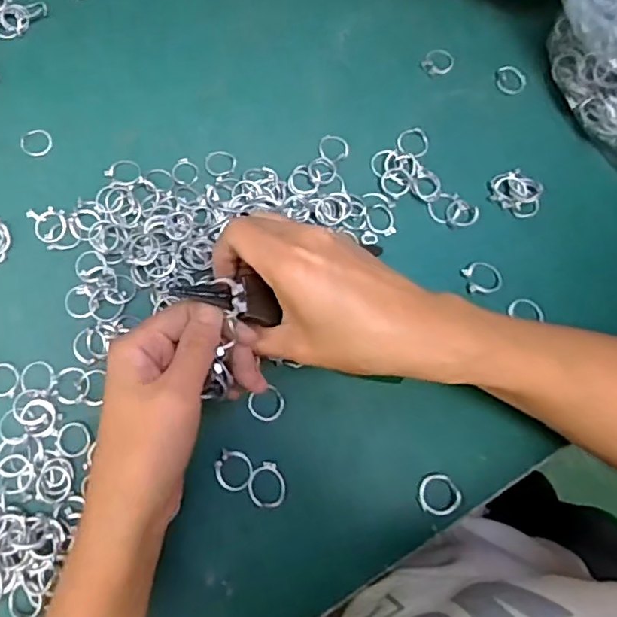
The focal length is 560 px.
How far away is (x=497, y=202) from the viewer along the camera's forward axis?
41.6 cm

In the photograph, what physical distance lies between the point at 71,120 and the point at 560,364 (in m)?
0.335

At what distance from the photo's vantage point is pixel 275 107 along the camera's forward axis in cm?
40.2

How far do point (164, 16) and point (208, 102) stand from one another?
8.1 cm

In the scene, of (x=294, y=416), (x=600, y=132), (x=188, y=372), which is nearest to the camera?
(x=188, y=372)

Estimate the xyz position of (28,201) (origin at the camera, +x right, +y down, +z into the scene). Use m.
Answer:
(-0.192, -0.073, 0.344)

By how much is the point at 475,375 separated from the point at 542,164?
8.18 inches

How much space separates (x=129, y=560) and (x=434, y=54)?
1.297ft

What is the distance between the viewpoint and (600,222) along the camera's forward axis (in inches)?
17.11

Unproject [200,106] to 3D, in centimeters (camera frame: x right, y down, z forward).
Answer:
(-8.1, -15.0, 38.5)

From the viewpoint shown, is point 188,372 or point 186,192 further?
point 186,192

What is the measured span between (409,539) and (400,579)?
35 mm

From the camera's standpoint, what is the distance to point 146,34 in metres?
0.383

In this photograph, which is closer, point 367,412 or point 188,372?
point 188,372

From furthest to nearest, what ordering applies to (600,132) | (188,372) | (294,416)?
(600,132)
(294,416)
(188,372)

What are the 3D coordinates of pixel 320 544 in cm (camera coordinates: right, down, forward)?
(0.1, 13.4, 36.2)

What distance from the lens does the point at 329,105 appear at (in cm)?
41.1

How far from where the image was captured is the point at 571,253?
1.396ft

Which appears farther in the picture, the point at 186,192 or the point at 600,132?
the point at 600,132

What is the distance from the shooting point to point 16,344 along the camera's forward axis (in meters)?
0.332

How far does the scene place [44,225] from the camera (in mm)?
344

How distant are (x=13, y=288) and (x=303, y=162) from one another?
0.708 ft

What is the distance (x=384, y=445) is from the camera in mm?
372
